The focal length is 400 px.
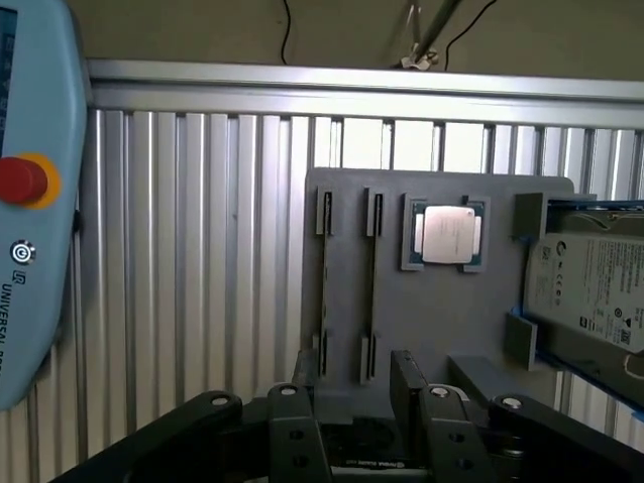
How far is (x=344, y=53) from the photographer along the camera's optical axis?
113.9cm

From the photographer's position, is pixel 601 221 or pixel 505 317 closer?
pixel 601 221

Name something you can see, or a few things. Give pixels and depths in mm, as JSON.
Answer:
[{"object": "teach pendant", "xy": [30, 201], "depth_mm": 257}, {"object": "silver hard drive", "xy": [595, 292], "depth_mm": 232}, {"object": "slatted metal table", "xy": [200, 252], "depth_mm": 314}, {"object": "ram", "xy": [324, 288], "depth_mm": 306}, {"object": "grey holder", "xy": [423, 323], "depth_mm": 312}, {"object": "silver processor", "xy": [447, 233], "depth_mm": 294}]

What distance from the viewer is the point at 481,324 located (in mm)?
313

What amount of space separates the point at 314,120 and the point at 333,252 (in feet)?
0.34

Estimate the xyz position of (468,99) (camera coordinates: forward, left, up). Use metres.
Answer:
(0.313, -0.116, 0.112)

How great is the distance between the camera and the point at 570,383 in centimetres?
32.6

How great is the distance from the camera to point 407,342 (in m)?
0.31

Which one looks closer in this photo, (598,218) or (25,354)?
(598,218)

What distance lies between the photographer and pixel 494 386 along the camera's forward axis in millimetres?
258

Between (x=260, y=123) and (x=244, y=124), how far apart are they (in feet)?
0.04

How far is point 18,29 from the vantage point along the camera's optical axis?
256 mm

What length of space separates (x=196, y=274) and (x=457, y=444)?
268 mm

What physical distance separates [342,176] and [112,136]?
0.594 feet

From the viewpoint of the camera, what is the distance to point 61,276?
0.27 metres

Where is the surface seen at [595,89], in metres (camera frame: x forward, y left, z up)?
(0.311, -0.215, 0.120)

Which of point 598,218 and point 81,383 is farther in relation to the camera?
point 81,383

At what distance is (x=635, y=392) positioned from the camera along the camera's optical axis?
20.3 cm
